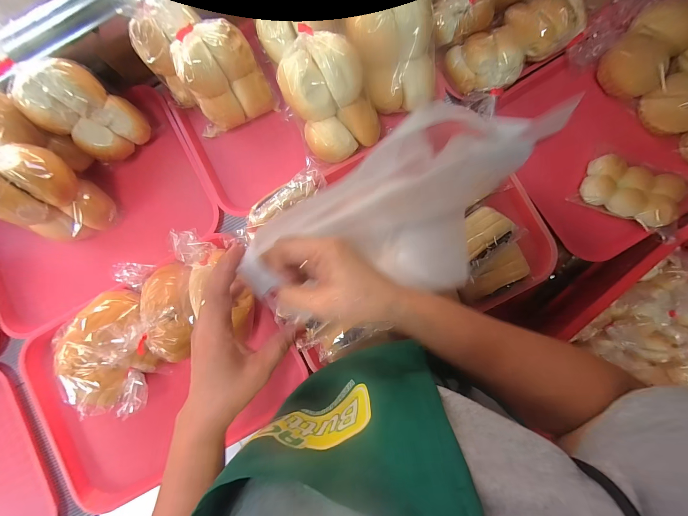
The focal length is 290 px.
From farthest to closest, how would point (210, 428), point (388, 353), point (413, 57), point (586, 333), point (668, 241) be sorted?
1. point (586, 333)
2. point (668, 241)
3. point (413, 57)
4. point (388, 353)
5. point (210, 428)

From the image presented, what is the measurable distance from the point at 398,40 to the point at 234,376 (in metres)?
0.419

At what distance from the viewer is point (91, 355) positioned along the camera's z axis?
0.414 metres

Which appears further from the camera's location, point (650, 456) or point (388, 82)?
point (388, 82)

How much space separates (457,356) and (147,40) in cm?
54.0

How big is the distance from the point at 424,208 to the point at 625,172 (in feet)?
1.163

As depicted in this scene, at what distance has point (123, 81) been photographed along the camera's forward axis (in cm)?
47.0

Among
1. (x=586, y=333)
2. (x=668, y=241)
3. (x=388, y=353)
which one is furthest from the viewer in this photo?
(x=586, y=333)

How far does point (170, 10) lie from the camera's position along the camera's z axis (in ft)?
1.143

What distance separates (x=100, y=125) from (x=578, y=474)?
0.643 m

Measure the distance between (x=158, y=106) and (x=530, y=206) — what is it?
0.625 meters

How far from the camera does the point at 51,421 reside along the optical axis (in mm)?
452

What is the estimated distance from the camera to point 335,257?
0.224 metres

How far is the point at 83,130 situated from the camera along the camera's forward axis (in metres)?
0.422

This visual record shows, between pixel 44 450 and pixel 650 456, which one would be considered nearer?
pixel 650 456

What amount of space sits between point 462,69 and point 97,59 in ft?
1.789

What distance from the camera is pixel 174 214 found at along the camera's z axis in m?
0.600

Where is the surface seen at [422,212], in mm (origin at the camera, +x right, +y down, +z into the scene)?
(92, -53, 341)

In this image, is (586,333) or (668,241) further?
(586,333)

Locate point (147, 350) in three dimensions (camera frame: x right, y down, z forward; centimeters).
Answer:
(-27.6, 12.9, 40.7)

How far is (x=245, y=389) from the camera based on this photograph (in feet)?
0.814

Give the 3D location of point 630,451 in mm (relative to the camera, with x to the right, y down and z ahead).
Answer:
(177, 119, 179)

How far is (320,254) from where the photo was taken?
8.89 inches
